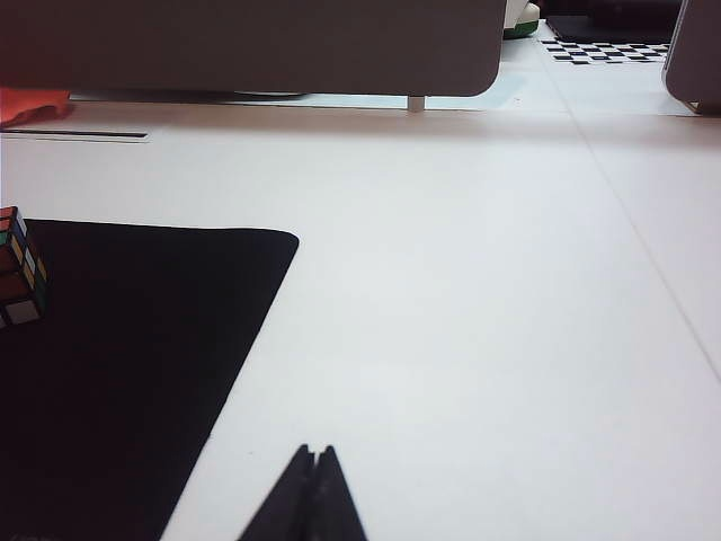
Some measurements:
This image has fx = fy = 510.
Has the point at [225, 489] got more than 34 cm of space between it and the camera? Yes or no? no
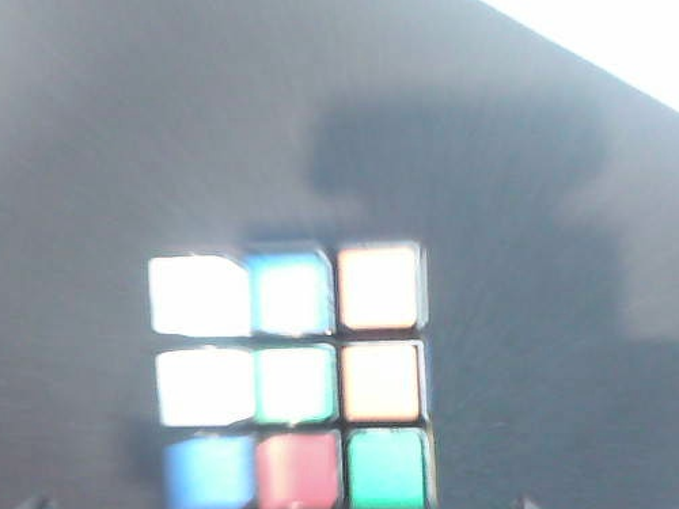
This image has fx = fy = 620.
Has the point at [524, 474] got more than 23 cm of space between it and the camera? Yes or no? no
